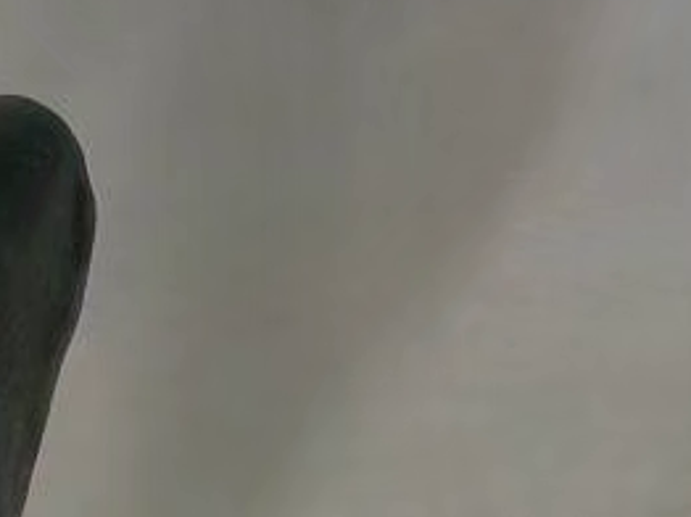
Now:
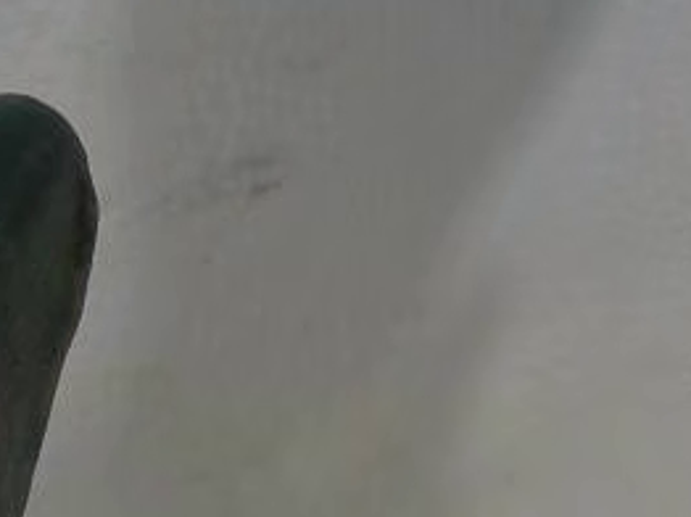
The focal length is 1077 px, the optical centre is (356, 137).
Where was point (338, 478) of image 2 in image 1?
[471, 35]
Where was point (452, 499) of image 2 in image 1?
[586, 94]
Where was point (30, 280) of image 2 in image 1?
on the gripper
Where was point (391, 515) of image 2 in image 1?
[516, 97]
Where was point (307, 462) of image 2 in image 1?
[441, 6]
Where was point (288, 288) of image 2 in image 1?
out of view
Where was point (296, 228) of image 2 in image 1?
out of view
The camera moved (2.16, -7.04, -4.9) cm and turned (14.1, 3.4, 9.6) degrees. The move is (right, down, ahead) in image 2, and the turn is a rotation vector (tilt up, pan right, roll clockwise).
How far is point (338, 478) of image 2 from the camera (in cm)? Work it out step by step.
Same point in image 1: (471, 35)
Lens distortion: small
With the camera's turn undone = (471, 35) rotated by (-14.1, -3.4, -9.6) degrees = (411, 288)
Disparity in y = 288 - 478 = -190 px
Pixels from centre = 288 - 137 = 151 px
Depth = (focal length * move down - pixels from centre * move ahead) / disparity = (1077 * (-7.04) - 151 * (-4.9)) / (-190) = (-7582.08 - (-739.9)) / (-190) = -6842.18 / (-190) = 36.0 cm
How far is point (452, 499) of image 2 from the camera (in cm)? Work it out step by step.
Same point in image 1: (586, 94)
Lens distortion: small
With the camera's turn undone = (586, 94) rotated by (-14.1, -3.4, -9.6) degrees = (535, 327)
Disparity in y = 327 - 499 = -172 px
Pixels from centre = 327 - 137 = 190 px
Depth = (focal length * move down - pixels from centre * move ahead) / disparity = (1077 * (-7.04) - 190 * (-4.9)) / (-172) = (-7582.08 - (-931)) / (-172) = -6651.08 / (-172) = 38.7 cm
